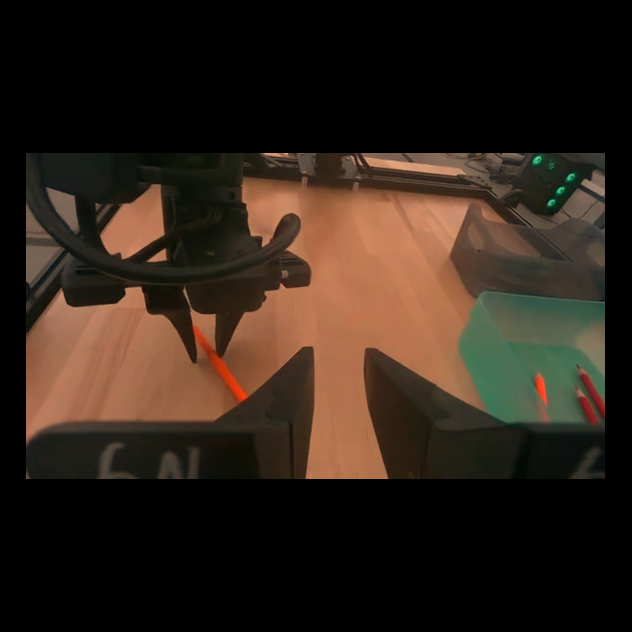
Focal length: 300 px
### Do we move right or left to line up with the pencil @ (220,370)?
left

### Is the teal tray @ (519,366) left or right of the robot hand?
right

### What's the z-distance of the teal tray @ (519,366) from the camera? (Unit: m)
0.246 m

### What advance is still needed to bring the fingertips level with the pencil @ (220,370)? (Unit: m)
0.143 m

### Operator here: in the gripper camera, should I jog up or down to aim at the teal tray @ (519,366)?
down

